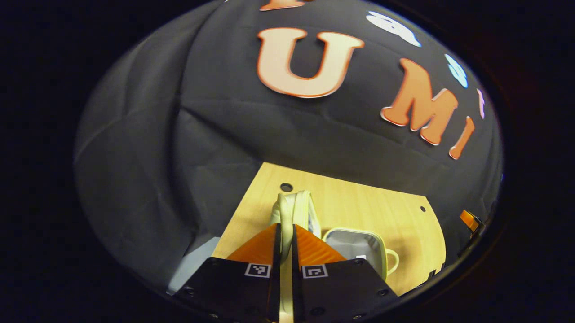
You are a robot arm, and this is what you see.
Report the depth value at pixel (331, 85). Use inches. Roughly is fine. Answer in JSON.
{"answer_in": 15}
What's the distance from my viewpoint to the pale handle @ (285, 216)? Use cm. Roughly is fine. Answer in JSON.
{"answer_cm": 15}
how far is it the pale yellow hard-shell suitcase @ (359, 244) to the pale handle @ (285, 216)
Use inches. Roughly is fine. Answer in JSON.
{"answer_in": 16}
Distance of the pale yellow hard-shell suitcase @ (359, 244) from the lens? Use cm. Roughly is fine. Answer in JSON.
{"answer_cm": 36}
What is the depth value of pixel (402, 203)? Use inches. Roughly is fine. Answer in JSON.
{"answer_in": 24}
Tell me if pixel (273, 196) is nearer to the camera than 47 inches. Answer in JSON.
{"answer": true}
